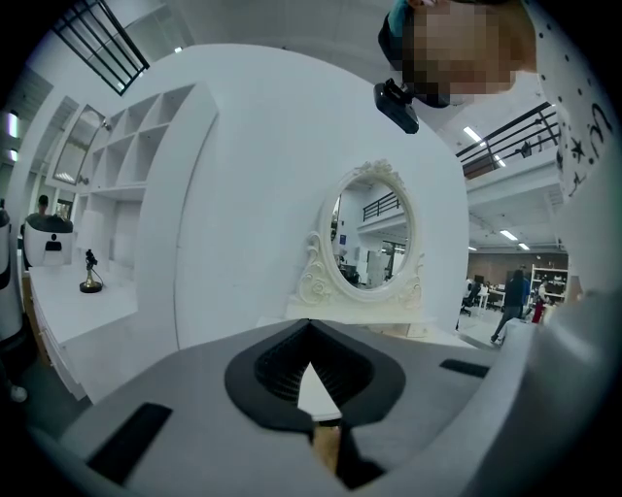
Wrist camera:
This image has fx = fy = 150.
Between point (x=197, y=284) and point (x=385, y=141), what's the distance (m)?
1.300 m

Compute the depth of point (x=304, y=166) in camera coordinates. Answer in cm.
65.9 cm

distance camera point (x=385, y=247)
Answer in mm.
713 mm

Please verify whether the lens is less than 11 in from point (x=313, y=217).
nope

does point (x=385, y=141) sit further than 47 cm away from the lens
yep

